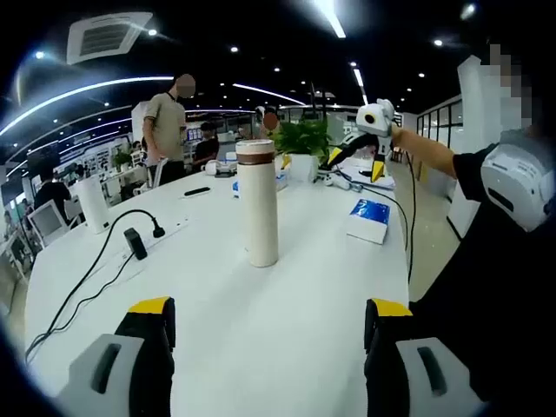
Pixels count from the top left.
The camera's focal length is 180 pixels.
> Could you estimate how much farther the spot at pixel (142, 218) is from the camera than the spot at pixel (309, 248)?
16.7 centimeters.
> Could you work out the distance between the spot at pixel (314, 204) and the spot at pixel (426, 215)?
263.5 centimeters.
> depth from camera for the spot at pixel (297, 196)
66.7 centimeters.
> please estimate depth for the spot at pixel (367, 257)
34.3 centimeters.
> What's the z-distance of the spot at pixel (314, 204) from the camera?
59.8 centimeters.
